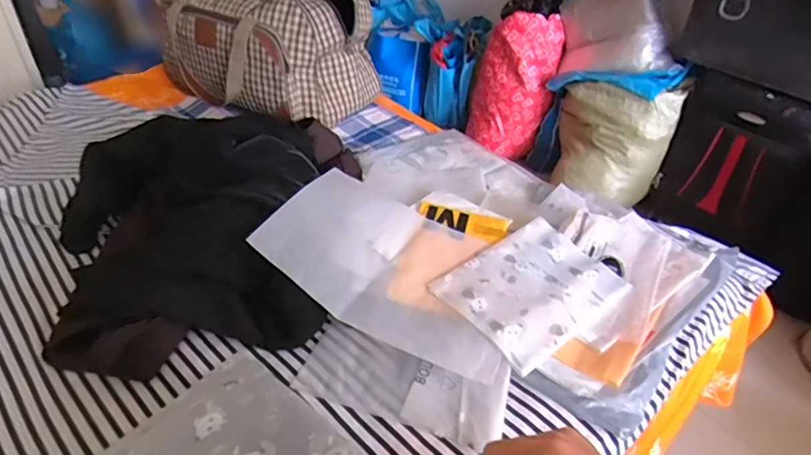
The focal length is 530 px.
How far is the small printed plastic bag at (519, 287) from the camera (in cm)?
85.0
